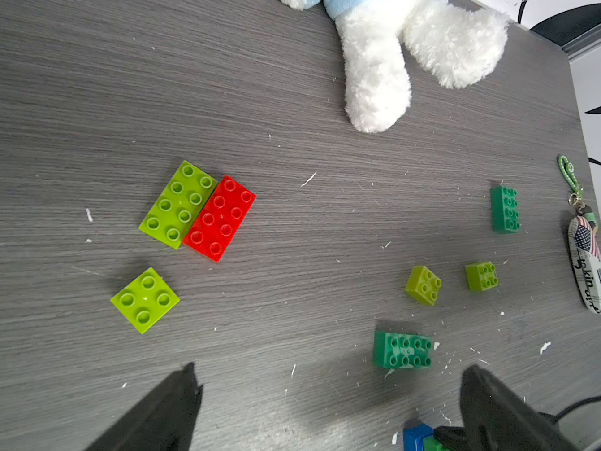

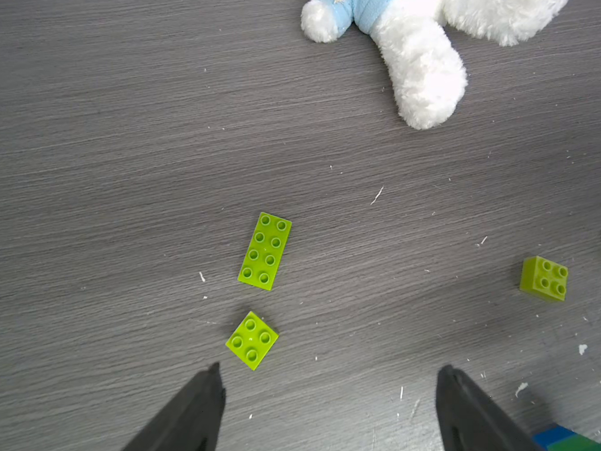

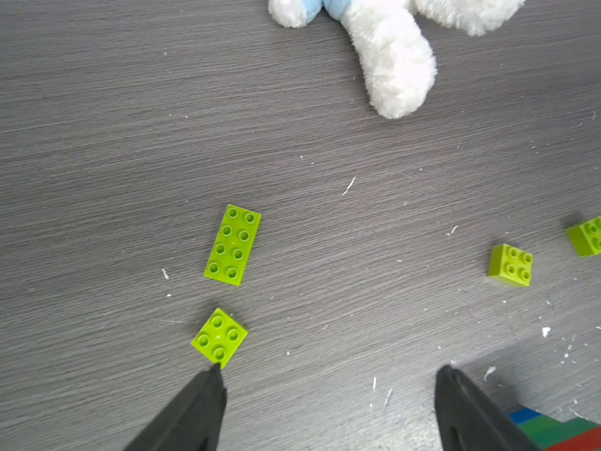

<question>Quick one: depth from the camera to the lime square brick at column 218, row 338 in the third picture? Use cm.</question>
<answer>23.8cm</answer>
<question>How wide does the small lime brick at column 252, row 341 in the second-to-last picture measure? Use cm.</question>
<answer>3.1cm</answer>
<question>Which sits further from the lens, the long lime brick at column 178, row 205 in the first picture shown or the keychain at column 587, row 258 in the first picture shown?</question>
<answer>The keychain</answer>
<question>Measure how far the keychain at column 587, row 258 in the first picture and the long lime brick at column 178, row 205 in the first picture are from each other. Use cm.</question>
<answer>64.5cm</answer>
